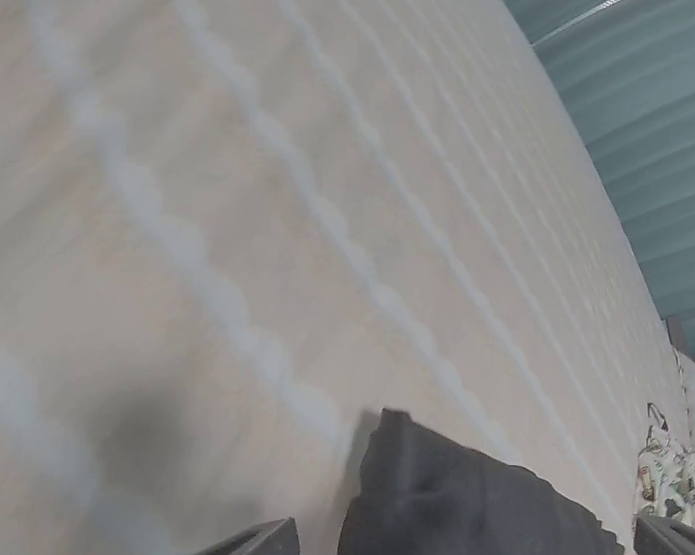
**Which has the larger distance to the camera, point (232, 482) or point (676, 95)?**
Point (676, 95)

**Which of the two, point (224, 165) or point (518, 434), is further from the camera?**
Point (518, 434)

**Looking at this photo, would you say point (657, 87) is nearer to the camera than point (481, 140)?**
Nope

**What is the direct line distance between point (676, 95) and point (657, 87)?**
About 0.074 m

